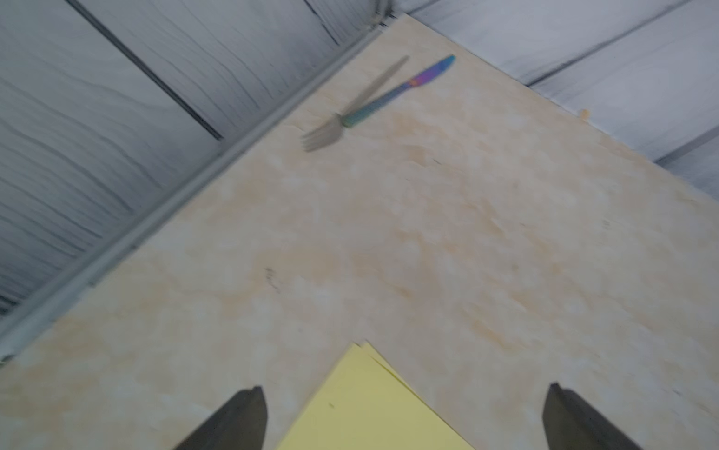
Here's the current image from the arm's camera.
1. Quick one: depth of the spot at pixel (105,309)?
27.4 centimetres
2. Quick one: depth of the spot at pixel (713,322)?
31.1 centimetres
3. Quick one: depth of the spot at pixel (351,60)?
42.0 centimetres
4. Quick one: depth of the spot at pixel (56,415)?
24.4 centimetres
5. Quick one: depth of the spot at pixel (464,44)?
44.9 centimetres
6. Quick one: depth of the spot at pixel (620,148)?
40.5 centimetres
